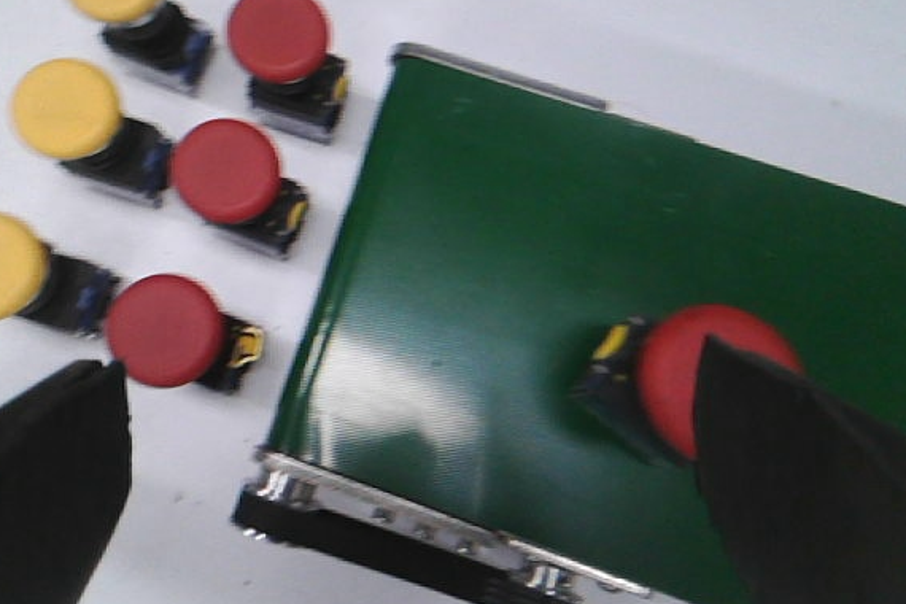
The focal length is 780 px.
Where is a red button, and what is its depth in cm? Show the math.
Location: (166, 325)
Edges: (130, 286), (201, 374)
Apparent span = √((201 − 130)² + (374 − 286)²) = 113 px
True span ≈ 3.8 cm
Depth = focal length × true span / apparent span = 780 × 3.8 / 113 = 26.2 cm
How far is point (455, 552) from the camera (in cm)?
25.7
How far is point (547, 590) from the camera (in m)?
0.264
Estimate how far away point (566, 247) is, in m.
0.267
